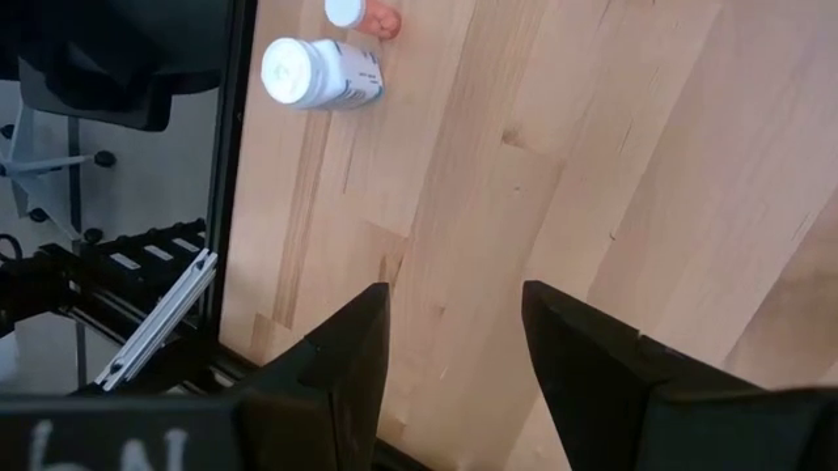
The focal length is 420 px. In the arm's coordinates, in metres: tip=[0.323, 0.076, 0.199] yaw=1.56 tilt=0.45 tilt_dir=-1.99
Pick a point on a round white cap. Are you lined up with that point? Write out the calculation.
Round white cap: at (286, 60)
Where the gripper would land: (554, 210)
Error right in the image ≈ -0.153 m
Error up in the image ≈ 0.097 m
Image right, in the arm's axes = (cos(yaw), sin(yaw)) = (cos(1.56), sin(1.56)) = (0.011, 1.000)
Image up, in the arm's axes = (-sin(yaw), cos(yaw)) = (-1.000, 0.011)
Move = error right * image right + error up * image up = -0.153 * (0.011, 1.000) + 0.097 * (-1.000, 0.011) = (-0.099, -0.152) m
New position = tip + move = (0.323, 0.076) + (-0.099, -0.152) = (0.224, -0.076) m
Distance to move = sqrt((-0.099)^2 + (-0.152)^2) = 0.181 m
Lined up (within 0.02 m)? 0.181 >= 0.02, so no
